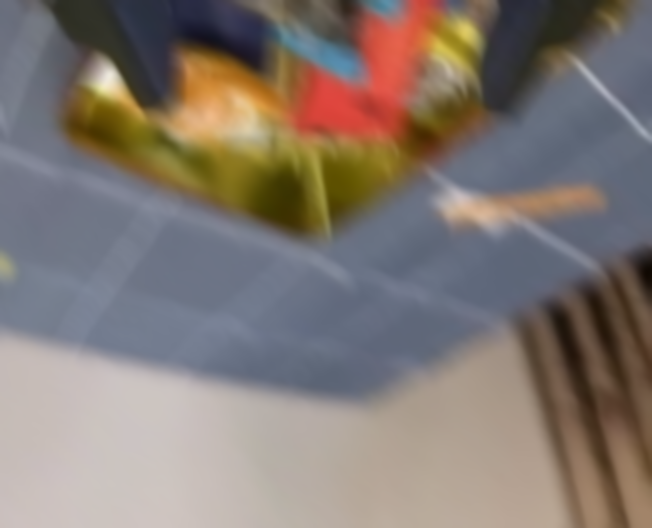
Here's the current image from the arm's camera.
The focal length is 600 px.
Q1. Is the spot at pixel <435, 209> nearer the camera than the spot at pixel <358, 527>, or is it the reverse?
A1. The spot at pixel <435, 209>.

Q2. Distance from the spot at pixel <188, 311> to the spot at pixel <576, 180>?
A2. About 34.4 centimeters.

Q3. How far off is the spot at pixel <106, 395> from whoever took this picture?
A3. About 55.8 centimeters.

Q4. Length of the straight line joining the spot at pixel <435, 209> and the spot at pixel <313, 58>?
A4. About 20.7 centimeters.

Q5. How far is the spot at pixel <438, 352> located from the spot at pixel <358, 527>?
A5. About 23.8 centimeters.

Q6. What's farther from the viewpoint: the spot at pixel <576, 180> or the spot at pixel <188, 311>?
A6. The spot at pixel <188, 311>.

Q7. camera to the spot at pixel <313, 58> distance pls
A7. About 25.2 centimeters.

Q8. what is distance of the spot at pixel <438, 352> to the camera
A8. About 66.6 centimeters.

